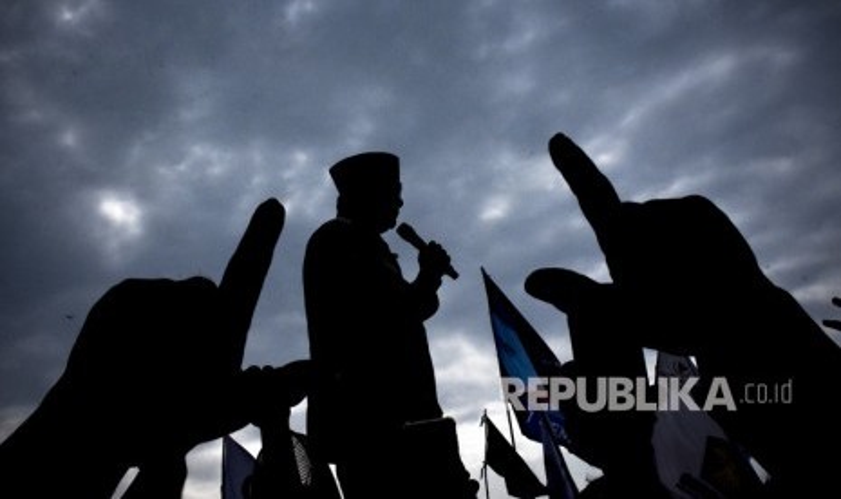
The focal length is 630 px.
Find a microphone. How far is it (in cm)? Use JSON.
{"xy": [420, 244], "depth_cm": 208.0}
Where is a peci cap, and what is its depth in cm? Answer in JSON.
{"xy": [366, 172], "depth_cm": 210.8}
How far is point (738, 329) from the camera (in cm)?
80.7
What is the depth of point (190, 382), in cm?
93.4
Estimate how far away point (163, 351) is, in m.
0.941
